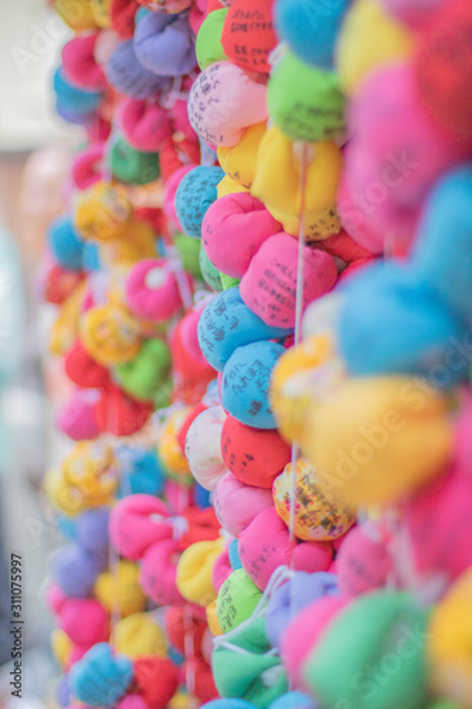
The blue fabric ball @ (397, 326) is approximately 65 mm in width.
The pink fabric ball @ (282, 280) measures 55 mm across.
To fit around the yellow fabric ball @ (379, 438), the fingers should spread 57 mm.
